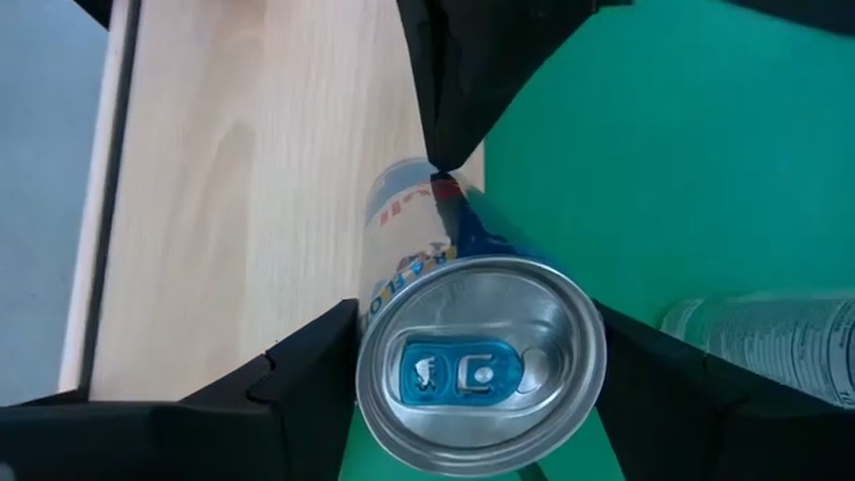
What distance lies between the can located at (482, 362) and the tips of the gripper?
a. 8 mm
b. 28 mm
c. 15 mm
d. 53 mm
b.
